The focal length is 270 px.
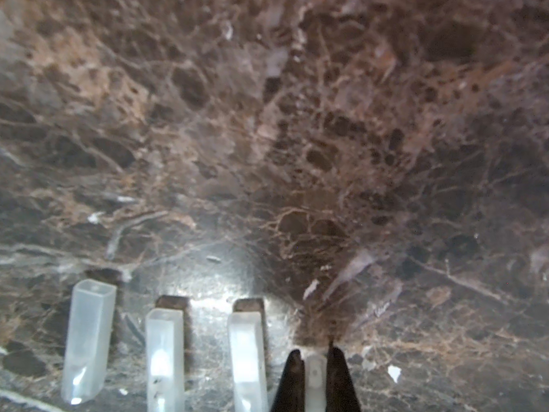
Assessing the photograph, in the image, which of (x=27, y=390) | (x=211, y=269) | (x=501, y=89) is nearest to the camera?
(x=501, y=89)

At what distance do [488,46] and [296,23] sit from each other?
51 mm

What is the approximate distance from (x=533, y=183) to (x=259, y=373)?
10.9 centimetres

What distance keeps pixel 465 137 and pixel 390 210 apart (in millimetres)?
29

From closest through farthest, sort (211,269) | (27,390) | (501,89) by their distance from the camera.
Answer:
(501,89) → (211,269) → (27,390)

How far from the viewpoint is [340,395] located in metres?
0.069

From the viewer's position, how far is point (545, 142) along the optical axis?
7.0 cm

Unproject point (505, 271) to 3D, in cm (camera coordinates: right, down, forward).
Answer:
(8.0, 2.1, 8.4)

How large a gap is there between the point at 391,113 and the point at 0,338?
15.9 centimetres

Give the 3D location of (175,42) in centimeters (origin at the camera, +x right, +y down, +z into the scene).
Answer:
(-2.5, -4.0, 7.6)

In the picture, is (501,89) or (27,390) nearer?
(501,89)

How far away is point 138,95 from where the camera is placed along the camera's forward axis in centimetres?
8.1

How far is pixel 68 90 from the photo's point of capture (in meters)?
0.083

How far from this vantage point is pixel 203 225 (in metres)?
0.092

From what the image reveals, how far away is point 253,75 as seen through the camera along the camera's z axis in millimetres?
75

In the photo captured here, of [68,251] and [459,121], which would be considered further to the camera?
[68,251]

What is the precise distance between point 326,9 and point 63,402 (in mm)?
169

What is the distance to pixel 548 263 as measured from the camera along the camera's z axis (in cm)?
8.1

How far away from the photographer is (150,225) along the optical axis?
9.4 centimetres

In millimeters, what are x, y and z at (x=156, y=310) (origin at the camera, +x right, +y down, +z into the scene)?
(-41, 34, 103)

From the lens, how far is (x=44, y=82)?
0.274ft

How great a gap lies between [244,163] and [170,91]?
2.7 centimetres

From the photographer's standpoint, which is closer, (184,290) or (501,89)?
(501,89)
